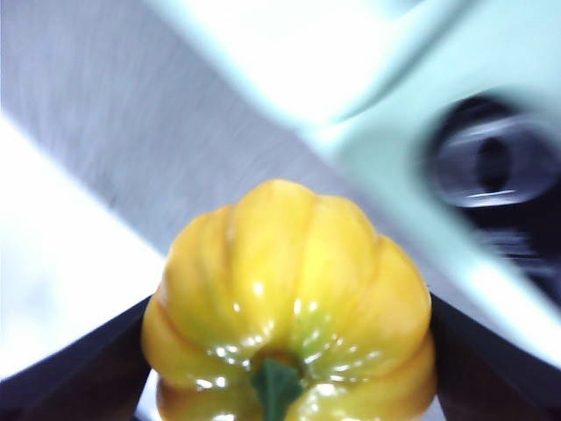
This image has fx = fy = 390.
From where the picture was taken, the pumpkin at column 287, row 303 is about 8.3 cm away.
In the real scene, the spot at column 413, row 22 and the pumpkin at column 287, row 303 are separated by 10.8 cm, point to point.
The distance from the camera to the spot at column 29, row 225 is 30.3 cm.
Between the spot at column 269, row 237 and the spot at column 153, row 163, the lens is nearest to the spot at column 269, row 237.
